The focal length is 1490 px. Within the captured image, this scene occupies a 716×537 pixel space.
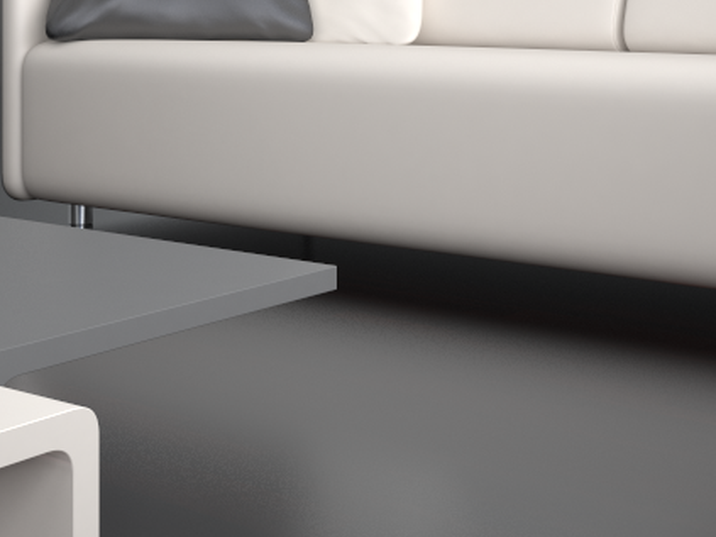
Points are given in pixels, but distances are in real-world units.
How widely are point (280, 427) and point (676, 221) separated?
0.74m

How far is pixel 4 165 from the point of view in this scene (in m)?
3.07

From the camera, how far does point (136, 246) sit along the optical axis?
1084 mm

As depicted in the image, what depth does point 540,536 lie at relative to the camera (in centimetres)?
143

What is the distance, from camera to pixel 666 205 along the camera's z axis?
86.3 inches

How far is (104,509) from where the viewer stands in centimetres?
150

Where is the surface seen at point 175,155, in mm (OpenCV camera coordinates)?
(-338, -208, 2769)

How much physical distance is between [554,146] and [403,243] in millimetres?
345

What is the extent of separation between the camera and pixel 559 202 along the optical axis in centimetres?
230

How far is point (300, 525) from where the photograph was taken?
1.45 m

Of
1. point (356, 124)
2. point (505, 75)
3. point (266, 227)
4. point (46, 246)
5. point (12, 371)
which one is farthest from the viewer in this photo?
point (266, 227)

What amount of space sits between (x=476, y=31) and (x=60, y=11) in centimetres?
84

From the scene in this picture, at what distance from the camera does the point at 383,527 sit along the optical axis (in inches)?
57.1

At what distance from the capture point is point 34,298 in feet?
3.00

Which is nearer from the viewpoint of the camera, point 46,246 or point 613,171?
point 46,246

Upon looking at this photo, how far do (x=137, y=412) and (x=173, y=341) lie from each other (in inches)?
13.4

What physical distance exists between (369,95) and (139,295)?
1.59m

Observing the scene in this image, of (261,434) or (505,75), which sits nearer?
(261,434)

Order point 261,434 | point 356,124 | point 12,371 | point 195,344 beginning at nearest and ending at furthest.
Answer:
point 12,371
point 261,434
point 195,344
point 356,124

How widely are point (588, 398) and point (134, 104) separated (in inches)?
50.0

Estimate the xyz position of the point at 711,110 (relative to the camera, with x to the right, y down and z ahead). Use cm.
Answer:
(50, -22, 212)

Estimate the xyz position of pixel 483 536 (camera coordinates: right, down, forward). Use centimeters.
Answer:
(11, 24, 143)

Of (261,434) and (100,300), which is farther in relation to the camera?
(261,434)
